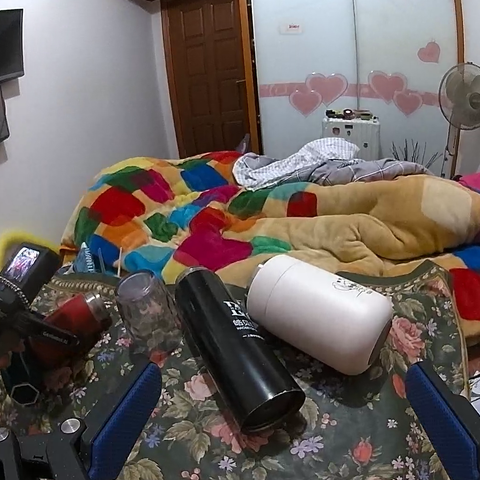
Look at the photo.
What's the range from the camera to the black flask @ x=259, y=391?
0.213 metres
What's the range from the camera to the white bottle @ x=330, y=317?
0.248 metres
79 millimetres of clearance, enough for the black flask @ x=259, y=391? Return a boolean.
true
